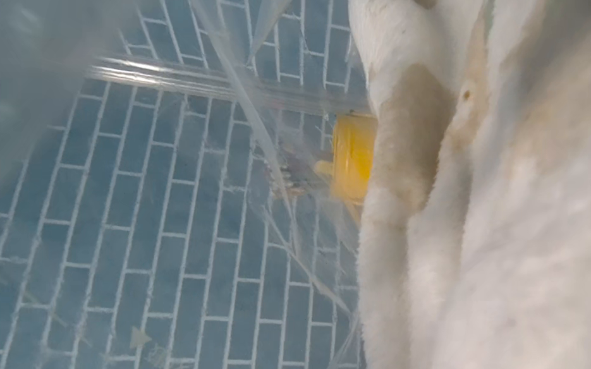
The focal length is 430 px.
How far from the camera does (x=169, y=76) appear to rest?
85.6 centimetres

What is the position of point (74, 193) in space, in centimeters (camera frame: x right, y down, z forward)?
(-32.5, 2.3, 78.0)

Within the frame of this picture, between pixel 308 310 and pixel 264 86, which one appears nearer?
pixel 308 310

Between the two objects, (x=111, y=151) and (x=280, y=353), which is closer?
(x=280, y=353)

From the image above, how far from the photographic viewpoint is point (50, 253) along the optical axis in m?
0.738

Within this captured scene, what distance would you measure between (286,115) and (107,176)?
305 mm

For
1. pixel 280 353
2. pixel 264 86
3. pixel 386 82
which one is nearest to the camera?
pixel 386 82

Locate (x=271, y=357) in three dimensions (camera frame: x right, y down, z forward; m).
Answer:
(-0.036, 0.257, 0.674)

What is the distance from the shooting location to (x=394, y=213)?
6.00 inches

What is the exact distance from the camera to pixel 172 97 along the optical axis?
85.9 centimetres

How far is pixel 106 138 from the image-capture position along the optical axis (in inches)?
32.34

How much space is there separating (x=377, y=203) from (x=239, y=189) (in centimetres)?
64.4

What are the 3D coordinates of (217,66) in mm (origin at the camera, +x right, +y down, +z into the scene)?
(-120, -180, 840)

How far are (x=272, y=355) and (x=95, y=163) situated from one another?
1.323ft

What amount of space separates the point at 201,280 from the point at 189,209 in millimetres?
116

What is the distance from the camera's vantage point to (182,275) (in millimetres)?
727

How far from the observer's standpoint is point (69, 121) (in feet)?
2.732

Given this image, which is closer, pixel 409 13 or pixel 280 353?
pixel 409 13

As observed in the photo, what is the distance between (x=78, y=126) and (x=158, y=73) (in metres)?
0.148

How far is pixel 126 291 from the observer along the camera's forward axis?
71.6cm

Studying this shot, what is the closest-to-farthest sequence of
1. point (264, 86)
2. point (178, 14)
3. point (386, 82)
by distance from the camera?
point (386, 82) < point (178, 14) < point (264, 86)

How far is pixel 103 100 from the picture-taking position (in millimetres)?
852

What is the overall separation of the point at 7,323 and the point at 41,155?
245mm
